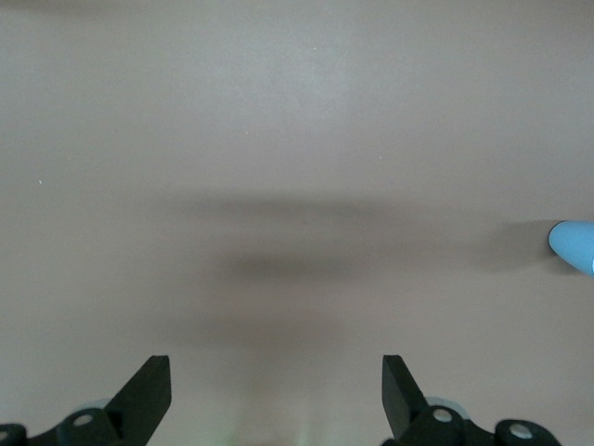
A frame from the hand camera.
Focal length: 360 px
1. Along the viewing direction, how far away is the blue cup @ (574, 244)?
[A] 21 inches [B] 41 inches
A
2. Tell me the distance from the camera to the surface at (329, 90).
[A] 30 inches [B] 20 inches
B
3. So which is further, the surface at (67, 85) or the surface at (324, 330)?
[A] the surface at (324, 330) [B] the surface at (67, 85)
A
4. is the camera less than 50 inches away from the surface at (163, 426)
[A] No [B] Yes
B
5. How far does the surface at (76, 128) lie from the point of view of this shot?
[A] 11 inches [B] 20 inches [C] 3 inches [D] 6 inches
B
